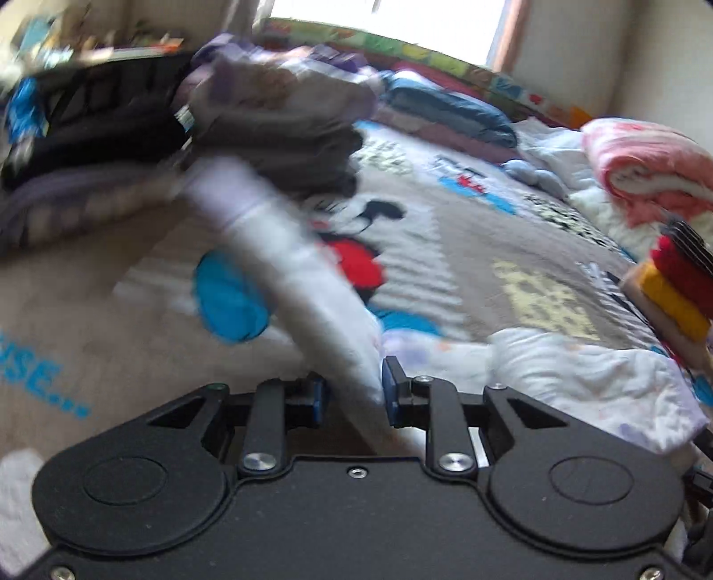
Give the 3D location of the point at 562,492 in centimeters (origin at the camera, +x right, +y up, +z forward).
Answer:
(3.8, -3.8, 4.4)

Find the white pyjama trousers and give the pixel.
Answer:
[588,379]

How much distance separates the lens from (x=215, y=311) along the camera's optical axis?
0.754 feet

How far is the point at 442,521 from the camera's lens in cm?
4.5

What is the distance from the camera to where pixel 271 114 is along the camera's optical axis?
1.142 ft

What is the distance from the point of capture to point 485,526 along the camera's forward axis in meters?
0.042

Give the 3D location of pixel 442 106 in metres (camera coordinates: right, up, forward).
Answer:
(0.327, 0.697, 1.120)

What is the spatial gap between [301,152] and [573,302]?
1.431ft

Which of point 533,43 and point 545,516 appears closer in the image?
point 545,516

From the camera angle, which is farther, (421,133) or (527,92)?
(527,92)

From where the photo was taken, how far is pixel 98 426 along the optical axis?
13.3 cm

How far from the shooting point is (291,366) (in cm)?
21.0

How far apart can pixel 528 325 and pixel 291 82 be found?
37.4cm

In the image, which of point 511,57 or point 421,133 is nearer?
point 421,133

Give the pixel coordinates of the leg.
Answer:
(285,263)

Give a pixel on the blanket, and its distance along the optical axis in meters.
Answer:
(450, 250), 0.409 meters

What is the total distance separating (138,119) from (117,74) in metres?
1.831

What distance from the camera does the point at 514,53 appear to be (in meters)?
1.299

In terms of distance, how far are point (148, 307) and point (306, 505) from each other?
22.3 centimetres

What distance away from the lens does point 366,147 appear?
2.507 ft
